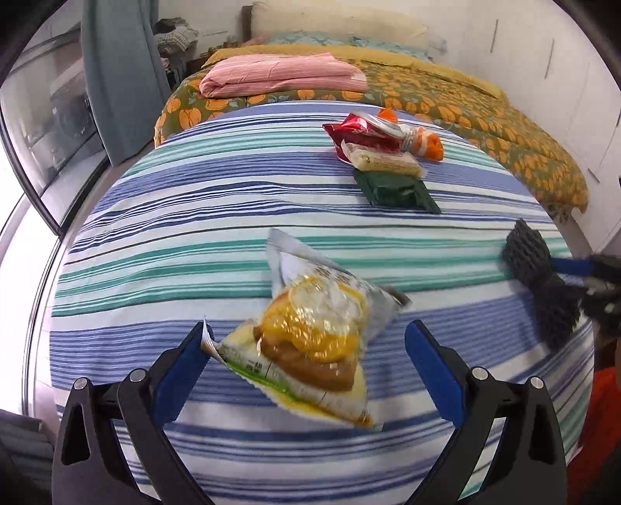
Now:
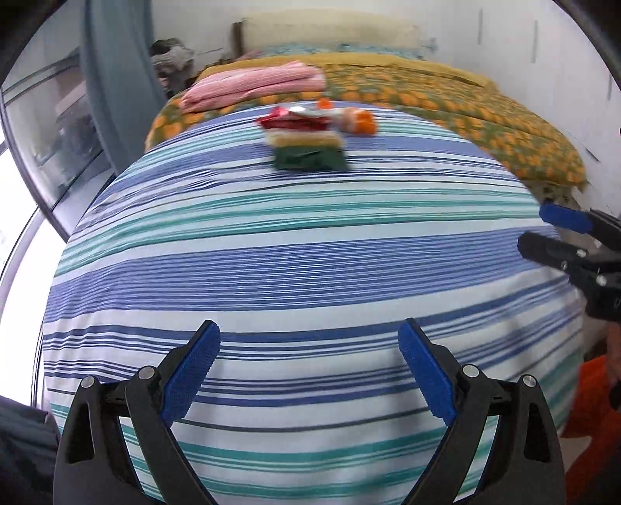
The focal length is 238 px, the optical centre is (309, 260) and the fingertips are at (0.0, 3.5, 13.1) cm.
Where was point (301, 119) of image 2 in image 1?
[384, 138]
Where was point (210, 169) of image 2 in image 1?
[269, 185]
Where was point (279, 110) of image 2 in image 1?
[356, 120]
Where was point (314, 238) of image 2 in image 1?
[436, 303]
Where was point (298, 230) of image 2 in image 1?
[421, 292]
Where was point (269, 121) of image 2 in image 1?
[342, 131]
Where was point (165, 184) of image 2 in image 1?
[206, 196]
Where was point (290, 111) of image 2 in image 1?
[372, 125]
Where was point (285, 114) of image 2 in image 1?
[365, 127]
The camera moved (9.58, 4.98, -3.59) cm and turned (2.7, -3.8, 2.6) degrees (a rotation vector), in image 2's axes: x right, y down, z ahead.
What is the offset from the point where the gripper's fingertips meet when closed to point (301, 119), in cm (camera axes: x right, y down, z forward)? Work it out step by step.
Match in image 1: (384, 138)
Lens distortion: too large to triangulate
Depth by eye ≈ 25.3 cm
Right of the camera ≈ -1.0 cm
Down from the camera ≈ -17.2 cm
From the fingertips = (right, down, depth) − fingertips = (-1.0, -17.2, 25.3) − (0.0, 3.5, 13.1) = (-1.0, -20.7, 12.2) cm
Between the fingers? no
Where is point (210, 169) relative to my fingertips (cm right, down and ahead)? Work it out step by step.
Match in image 1: (269, 185)
Lens distortion: too large to triangulate
Depth by eye ≈ 25.8 cm
Right of the camera ≈ -12.1 cm
Down from the camera ≈ -11.1 cm
From the fingertips = (right, down, depth) − fingertips = (-12.1, -11.1, 25.8) − (0.0, 3.5, 13.1) = (-12.1, -14.6, 12.7) cm
Between the fingers? no
